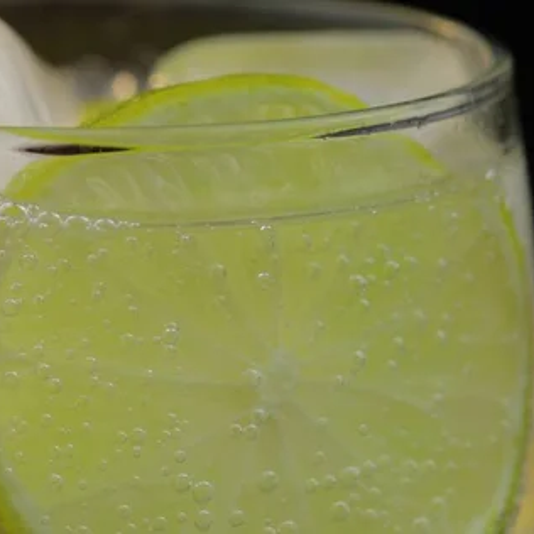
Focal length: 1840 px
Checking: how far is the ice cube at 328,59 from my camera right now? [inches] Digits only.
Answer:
6.4
